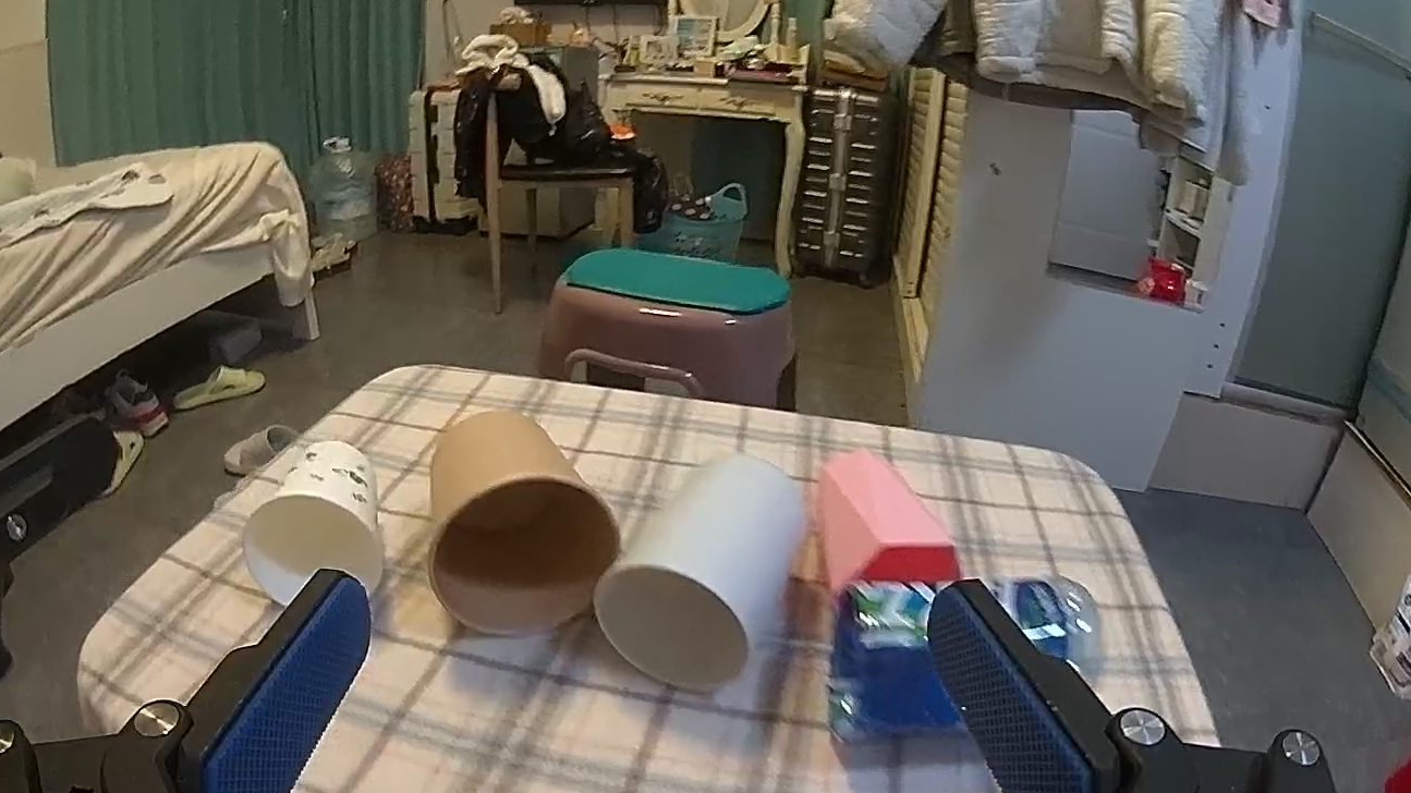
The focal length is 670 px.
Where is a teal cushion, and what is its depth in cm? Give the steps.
Pixel: (637, 275)
Opposite edges: (572, 264), (789, 297)
Apparent span = √((789 - 572)² + (297 - 264)²) = 219 px
Physical span ≈ 31.1 cm
Depth = focal length × physical span / apparent span = 670 × 31.1 / 219 = 95.1 cm
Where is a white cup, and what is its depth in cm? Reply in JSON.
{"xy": [697, 588], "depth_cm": 24.9}
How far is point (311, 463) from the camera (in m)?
0.319
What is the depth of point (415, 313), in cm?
203.5
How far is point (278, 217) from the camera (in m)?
1.548
